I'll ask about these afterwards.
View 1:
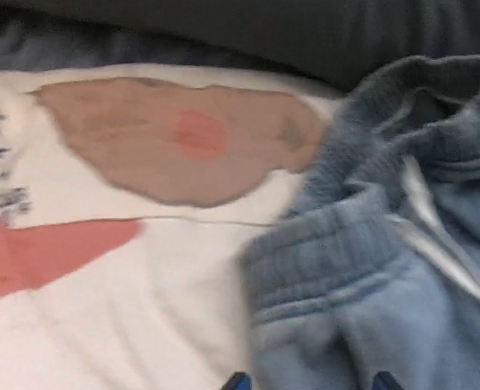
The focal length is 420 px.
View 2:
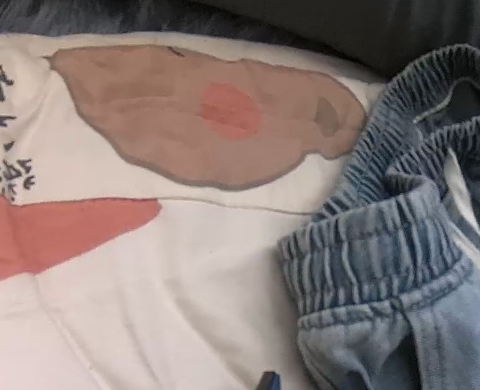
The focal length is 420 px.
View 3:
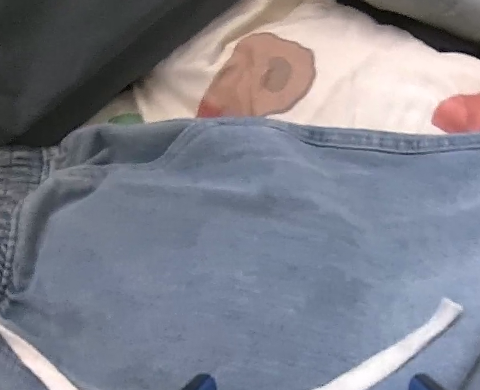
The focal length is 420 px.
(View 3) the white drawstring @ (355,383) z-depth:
17.5 cm.
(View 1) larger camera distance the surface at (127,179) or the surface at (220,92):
The surface at (220,92).
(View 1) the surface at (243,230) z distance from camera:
22.9 cm.
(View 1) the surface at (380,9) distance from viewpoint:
25.7 cm.
